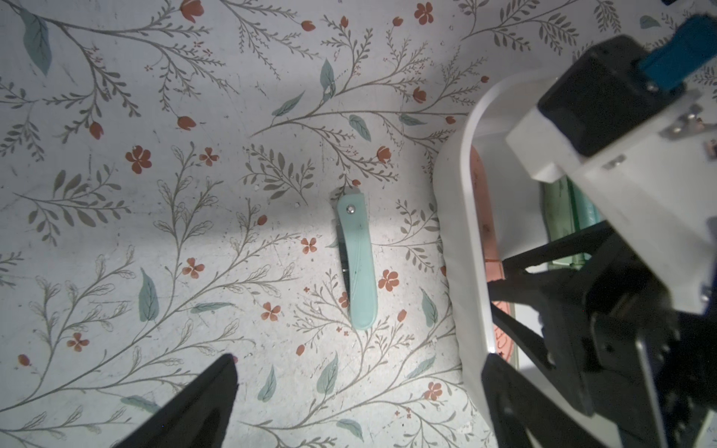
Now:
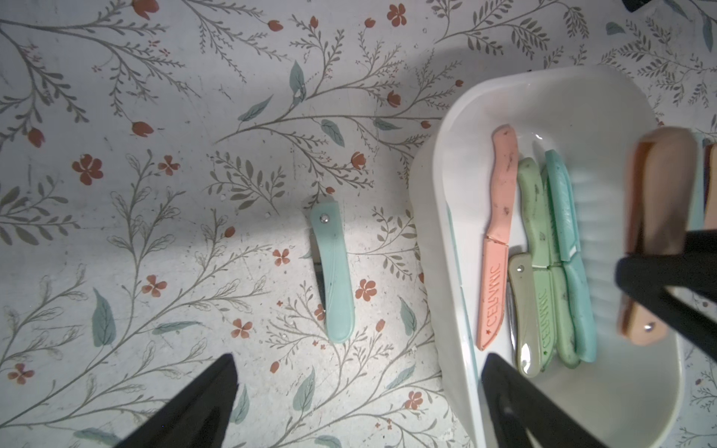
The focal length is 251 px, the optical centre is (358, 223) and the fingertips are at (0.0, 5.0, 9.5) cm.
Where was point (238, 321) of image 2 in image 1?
[267, 304]
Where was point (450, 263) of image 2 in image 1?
[475, 255]
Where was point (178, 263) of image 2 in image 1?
[215, 247]
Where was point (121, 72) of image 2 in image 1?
[170, 71]
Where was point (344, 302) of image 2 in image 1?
[368, 291]
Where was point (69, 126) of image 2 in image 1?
[124, 120]
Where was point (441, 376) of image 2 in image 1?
[462, 369]
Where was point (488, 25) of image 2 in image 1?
[515, 21]
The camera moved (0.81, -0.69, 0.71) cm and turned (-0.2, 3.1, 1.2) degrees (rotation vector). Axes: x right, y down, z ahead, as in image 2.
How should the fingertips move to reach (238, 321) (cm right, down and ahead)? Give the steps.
Match in image 1: (267, 304)
Lens distortion: small
Corrected for the turn = (267, 304) rotated by (0.2, -3.1, -1.2) degrees = (253, 307)
Shift in x = 253 − 238 = 15 px
Pixels from centre = 253 − 358 = -105 px
Depth = (focal length × move right − pixels from centre × move ahead) ÷ shift = (251 × 0.81 − (-105) × 0.71) ÷ 15 = (203.31 − (-74.55)) ÷ 15 = 277.86 ÷ 15 = 18.5 cm
Right of the camera ≈ -8.9 cm
Down from the camera ≈ 6.8 cm
From the fingertips = (right, down, depth) − fingertips = (-8.9, 6.8, 18.5) − (0.0, 5.0, 9.5) = (-8.9, 1.8, 9.0) cm
Is that point where the fingertips would close? no
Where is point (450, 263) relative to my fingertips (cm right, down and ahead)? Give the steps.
Match in image 1: (475, 255)
Lens distortion: small, but non-square pixels can throw off triangulation
Depth ≈ 13.4 cm
Right of the camera = (x − centre x) × depth ÷ focal length = (450 − 358) × 13.4 ÷ 251 = 4.9 cm
Down from the camera = (y − centre y) × depth ÷ focal length = (263 − 223) × 13.4 ÷ 251 = 2.1 cm
From the fingertips = (right, down, depth) − fingertips = (4.9, 2.1, 13.4) − (0.0, 5.0, 9.5) = (4.9, -2.9, 3.9) cm
Is that point where the fingertips would close? no
